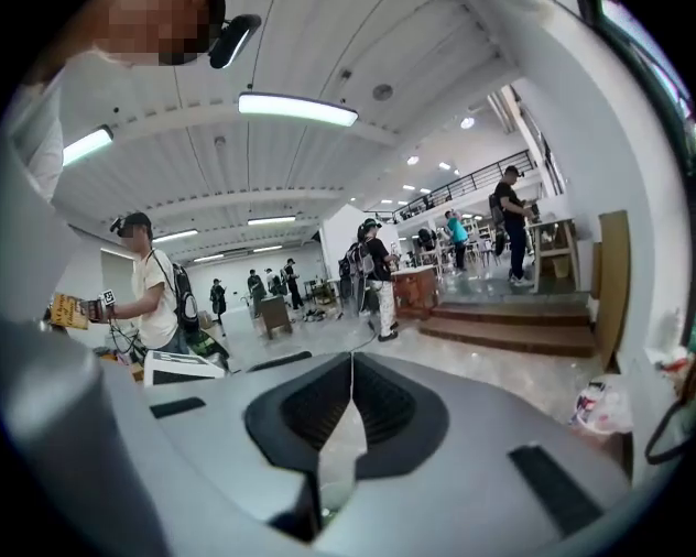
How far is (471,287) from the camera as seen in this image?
230.7 cm

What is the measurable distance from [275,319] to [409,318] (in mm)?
2421

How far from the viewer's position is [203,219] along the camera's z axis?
10.255ft

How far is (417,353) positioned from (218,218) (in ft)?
15.886

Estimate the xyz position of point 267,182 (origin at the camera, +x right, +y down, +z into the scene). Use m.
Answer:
(-1.519, -1.783, 2.669)

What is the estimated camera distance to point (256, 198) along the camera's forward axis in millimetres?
2879

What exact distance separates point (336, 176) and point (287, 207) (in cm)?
162.6

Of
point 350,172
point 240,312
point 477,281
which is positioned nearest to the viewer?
point 477,281

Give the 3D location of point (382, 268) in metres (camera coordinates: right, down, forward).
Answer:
(0.410, -0.123, 1.937)

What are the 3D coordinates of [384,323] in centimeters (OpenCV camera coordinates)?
(44.9, 54.7, 197.2)

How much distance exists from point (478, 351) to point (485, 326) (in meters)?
0.350

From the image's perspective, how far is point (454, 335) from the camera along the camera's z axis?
1.520 meters

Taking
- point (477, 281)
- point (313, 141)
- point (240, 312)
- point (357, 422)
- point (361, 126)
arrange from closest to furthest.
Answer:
point (357, 422), point (361, 126), point (313, 141), point (477, 281), point (240, 312)

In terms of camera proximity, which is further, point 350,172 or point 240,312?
point 240,312

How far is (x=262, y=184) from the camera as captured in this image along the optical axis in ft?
8.833

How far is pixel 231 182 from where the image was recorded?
7.589 ft

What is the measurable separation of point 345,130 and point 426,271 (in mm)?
2177

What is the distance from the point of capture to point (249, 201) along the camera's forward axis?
2.870m

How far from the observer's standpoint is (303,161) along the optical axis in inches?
92.99

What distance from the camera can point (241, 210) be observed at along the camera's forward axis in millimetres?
3427

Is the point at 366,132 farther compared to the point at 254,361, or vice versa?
the point at 254,361

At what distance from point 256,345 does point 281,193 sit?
303.9 centimetres

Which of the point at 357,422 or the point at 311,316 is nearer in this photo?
the point at 357,422
